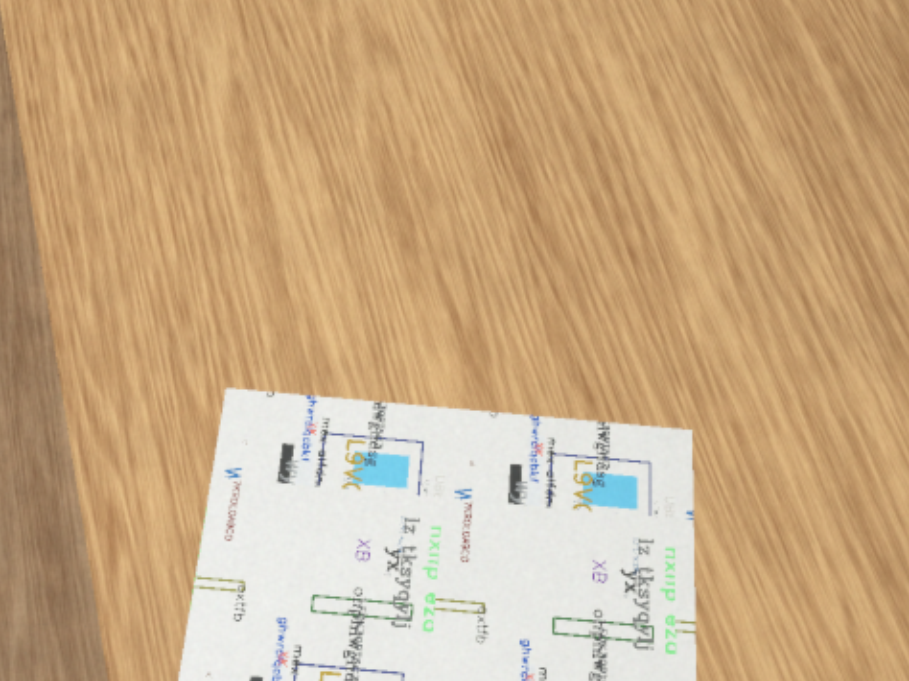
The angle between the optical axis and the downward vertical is 26 degrees.
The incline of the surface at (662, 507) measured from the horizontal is 0 degrees.
